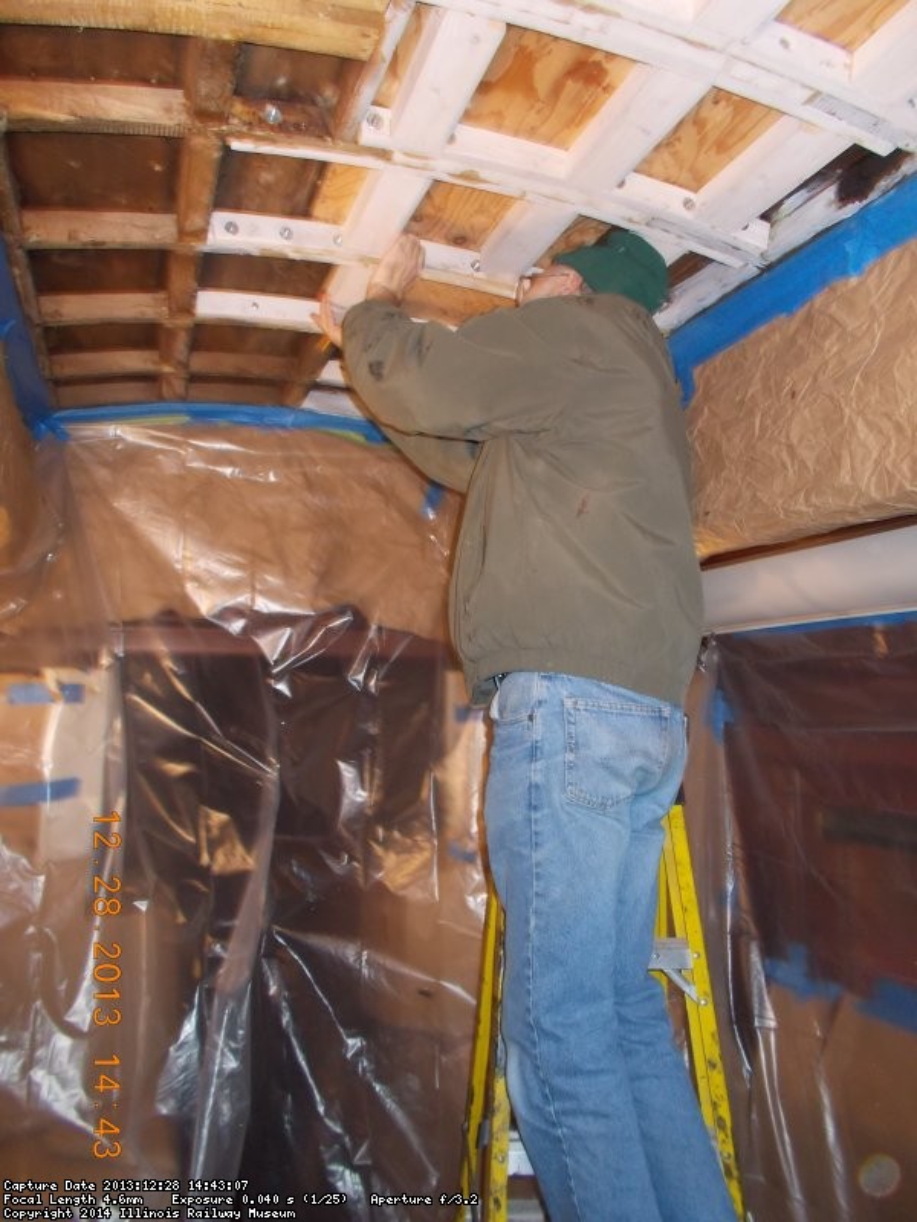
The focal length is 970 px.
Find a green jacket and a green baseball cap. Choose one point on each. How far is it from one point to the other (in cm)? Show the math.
Green jacket: at (549, 483), depth ≈ 161.3 cm
Green baseball cap: at (622, 268), depth ≈ 175.6 cm
Gap across the image ≈ 43.3 cm
Depth gap = 175.6 - 161.3 = 14.3 cm
Straight-line distance = √(gap across the image² + depth gap²) = √(43.3² + 14.3²) = 45.6 cm
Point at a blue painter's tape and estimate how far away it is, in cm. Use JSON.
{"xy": [225, 419], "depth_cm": 251.9}
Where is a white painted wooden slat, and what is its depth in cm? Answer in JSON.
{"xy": [558, 193], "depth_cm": 164.9}
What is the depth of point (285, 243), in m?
1.807
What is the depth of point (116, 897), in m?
2.218
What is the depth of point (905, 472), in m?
1.534
